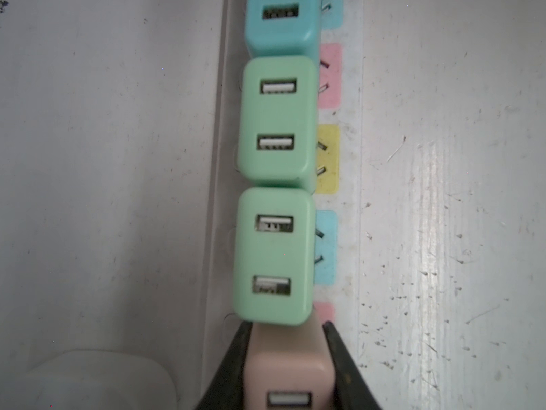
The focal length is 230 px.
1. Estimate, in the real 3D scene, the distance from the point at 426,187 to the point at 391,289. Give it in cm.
The distance is about 6.1 cm.
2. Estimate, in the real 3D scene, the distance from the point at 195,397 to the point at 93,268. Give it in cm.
The distance is about 10.8 cm.
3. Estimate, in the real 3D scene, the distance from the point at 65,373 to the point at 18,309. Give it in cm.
The distance is about 8.4 cm.
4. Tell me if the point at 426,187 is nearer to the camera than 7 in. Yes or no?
yes
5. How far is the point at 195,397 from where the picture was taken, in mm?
The depth is 151 mm.
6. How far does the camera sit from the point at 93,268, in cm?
17.2 cm, roughly.
